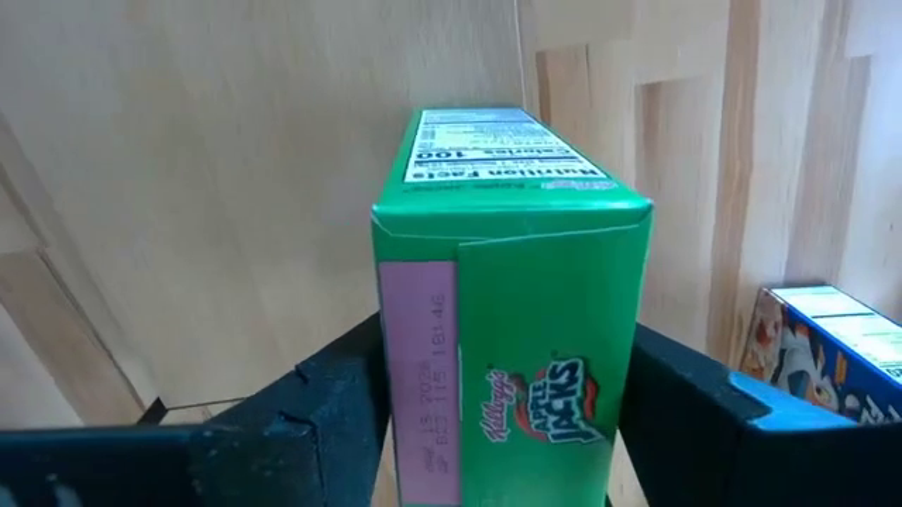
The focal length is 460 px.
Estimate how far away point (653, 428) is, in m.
0.080
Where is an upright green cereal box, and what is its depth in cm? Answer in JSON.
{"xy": [509, 324], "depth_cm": 7.6}
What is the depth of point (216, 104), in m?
0.173
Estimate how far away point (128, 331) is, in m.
0.212
